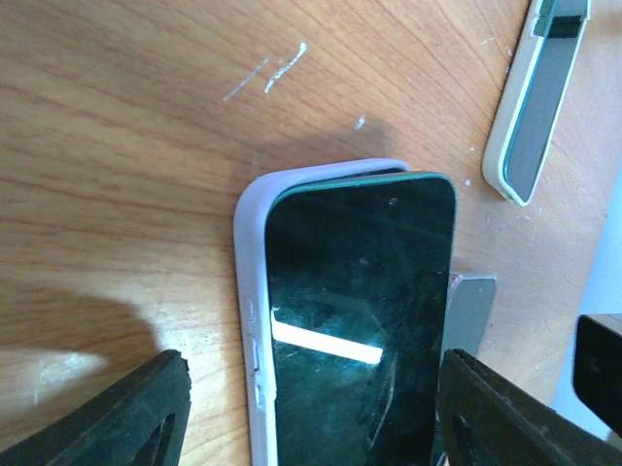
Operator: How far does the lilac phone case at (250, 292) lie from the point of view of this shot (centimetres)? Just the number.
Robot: 10.1
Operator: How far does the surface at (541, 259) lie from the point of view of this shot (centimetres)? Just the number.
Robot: 37.7
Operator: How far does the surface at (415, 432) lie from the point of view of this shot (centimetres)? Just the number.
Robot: 15.7
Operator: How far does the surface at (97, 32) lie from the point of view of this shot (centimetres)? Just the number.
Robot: 7.3
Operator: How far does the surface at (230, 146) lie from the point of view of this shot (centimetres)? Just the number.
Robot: 9.9
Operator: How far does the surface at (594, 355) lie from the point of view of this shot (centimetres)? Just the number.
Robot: 16.3
